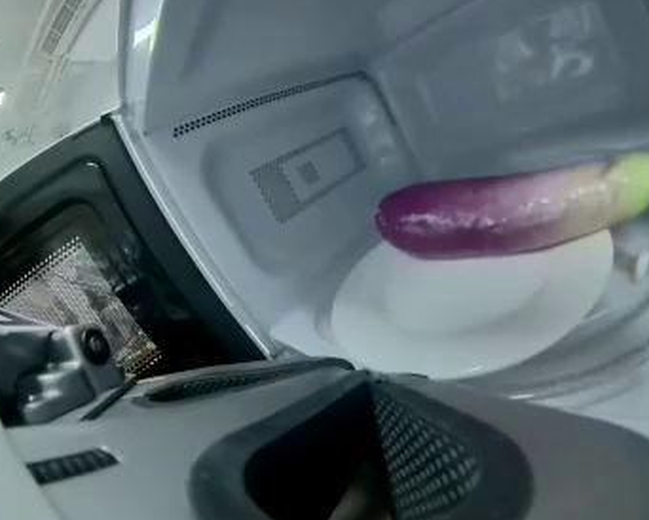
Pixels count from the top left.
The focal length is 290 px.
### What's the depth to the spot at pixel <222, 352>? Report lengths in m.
0.216

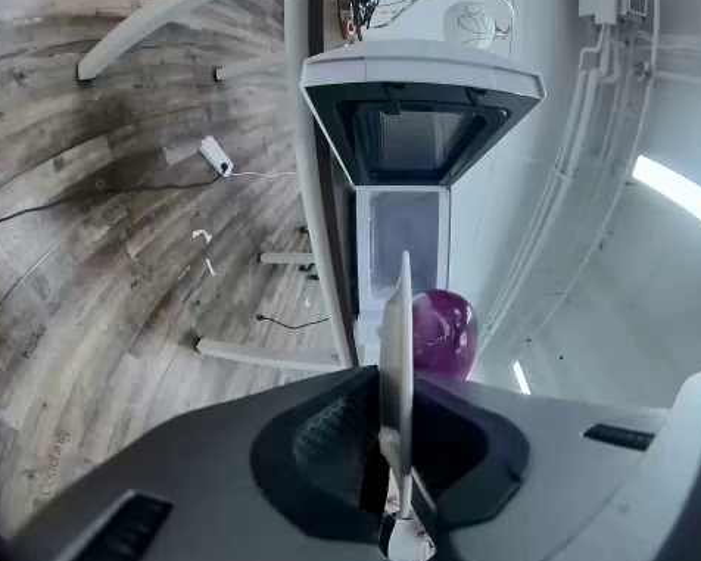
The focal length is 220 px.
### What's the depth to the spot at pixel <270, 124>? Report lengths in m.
1.387

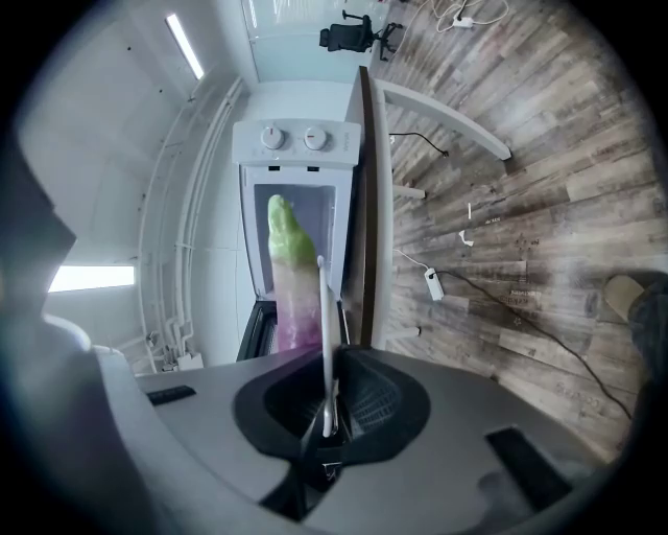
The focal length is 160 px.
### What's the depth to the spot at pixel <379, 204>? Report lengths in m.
0.297

